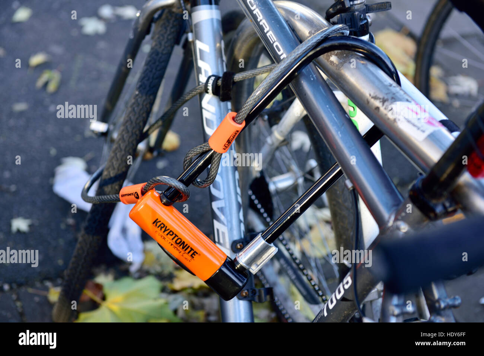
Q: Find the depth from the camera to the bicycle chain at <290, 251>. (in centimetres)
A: approx. 101.2 centimetres
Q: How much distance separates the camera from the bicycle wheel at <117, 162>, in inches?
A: approx. 35.9 inches
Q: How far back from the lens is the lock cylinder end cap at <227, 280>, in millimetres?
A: approx. 691 millimetres
